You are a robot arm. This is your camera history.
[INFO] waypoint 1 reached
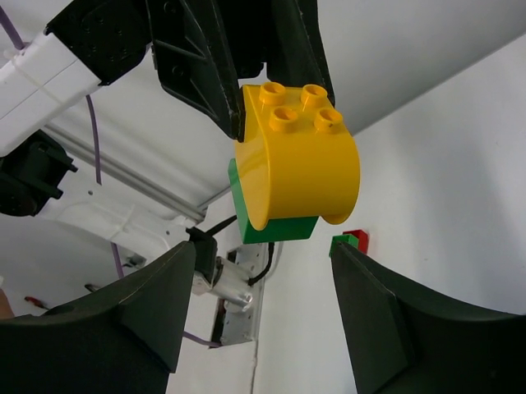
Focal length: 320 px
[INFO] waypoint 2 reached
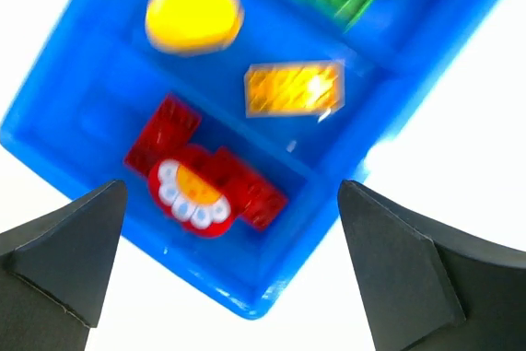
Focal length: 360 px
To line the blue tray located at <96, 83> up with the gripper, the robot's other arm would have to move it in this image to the right.
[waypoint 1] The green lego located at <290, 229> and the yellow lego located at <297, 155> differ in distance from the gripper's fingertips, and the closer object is the green lego.
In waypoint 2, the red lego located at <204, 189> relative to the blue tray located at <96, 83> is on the right.
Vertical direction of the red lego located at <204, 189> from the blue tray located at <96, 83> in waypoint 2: down
